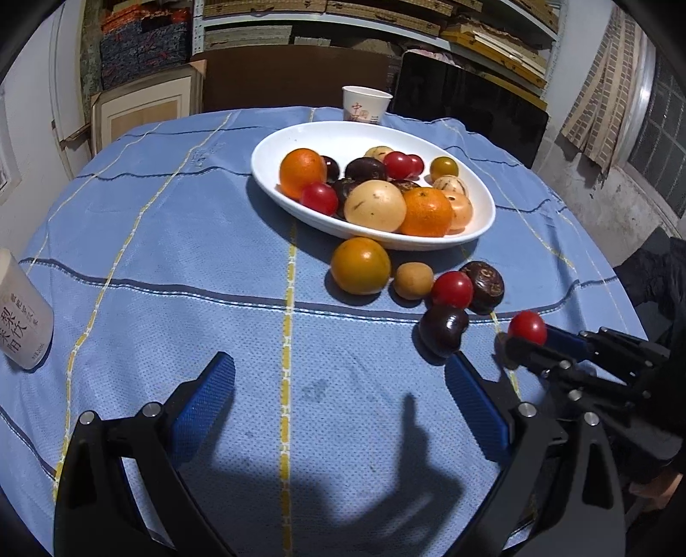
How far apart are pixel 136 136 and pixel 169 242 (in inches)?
14.68

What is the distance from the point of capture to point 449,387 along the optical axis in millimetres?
103

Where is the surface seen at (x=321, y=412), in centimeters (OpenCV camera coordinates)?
(-0.9, 6.9, 12.8)

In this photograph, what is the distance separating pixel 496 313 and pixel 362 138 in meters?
0.28

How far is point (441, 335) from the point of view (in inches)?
5.52

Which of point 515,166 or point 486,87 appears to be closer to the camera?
point 515,166

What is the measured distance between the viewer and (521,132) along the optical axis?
1037 millimetres

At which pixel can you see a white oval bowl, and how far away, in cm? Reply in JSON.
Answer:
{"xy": [479, 231], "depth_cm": 18.9}

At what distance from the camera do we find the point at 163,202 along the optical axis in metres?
0.21

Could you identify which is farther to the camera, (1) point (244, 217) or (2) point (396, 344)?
(1) point (244, 217)

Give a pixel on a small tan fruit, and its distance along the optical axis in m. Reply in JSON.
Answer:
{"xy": [413, 281], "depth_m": 0.166}

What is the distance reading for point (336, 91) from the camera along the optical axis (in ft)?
3.13

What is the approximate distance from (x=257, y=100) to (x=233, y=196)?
103.7 centimetres

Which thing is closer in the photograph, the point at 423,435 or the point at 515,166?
the point at 423,435

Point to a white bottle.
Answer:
(23,317)

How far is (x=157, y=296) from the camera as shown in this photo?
154 mm

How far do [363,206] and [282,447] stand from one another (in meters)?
0.15

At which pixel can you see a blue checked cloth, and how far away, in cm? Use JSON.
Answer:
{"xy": [171, 256], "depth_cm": 17.5}

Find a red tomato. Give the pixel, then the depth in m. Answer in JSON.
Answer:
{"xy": [452, 290], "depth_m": 0.160}

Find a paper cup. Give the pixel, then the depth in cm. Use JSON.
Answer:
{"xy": [366, 103], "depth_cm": 30.3}

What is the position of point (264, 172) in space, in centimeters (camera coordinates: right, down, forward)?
(-6.8, -10.0, 21.9)

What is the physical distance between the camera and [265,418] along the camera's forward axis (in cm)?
12.1

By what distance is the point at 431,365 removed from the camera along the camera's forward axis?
152 mm
